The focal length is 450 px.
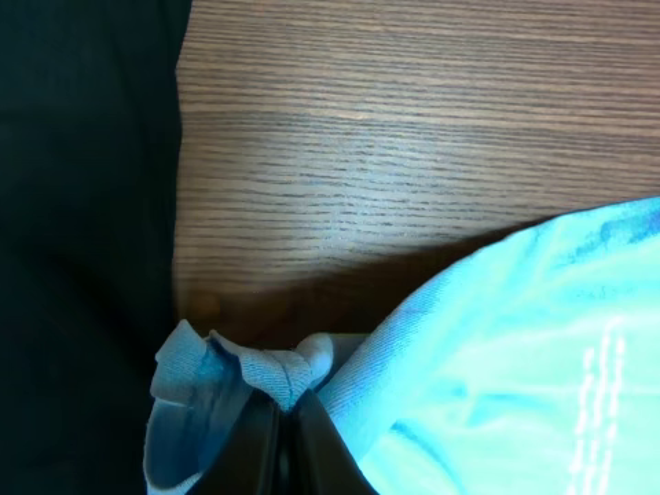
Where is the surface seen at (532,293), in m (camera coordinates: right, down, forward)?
(0.105, 0.024, 0.243)

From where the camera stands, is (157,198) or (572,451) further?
(572,451)

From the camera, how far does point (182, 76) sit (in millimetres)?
202

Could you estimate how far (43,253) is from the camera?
181 mm

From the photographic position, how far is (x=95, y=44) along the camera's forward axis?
0.180 m

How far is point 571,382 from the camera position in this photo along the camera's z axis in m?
0.252

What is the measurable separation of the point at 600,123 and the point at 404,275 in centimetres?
12.3

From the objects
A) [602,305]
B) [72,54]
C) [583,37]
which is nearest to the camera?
[72,54]

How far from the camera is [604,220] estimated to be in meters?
0.242

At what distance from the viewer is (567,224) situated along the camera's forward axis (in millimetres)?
237

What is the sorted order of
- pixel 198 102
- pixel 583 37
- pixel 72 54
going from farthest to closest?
pixel 583 37, pixel 198 102, pixel 72 54

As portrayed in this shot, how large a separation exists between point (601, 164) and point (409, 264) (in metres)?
0.110

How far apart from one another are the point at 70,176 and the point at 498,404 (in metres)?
0.241

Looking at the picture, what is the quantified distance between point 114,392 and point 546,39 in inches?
10.34

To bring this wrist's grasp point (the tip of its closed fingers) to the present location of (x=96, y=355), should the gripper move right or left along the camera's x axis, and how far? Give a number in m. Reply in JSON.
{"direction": "left", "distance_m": 0.094}

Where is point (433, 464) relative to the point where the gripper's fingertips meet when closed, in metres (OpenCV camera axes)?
(0.065, 0.082, 0.150)

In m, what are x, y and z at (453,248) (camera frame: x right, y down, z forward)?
(0.061, 0.000, 0.230)

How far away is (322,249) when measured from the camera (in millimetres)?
221

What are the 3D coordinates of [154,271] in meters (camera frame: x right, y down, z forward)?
(-0.081, 0.011, 0.200)

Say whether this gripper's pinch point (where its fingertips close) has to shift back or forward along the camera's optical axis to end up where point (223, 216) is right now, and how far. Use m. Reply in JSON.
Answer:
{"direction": "forward", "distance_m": 0.117}

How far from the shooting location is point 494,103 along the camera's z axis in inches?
8.86

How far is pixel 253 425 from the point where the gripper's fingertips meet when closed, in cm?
2.3

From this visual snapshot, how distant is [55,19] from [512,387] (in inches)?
10.97

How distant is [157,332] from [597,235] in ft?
0.742

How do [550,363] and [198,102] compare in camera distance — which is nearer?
[198,102]

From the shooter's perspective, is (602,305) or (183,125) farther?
(602,305)

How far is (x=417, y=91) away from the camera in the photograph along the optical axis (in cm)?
21.9
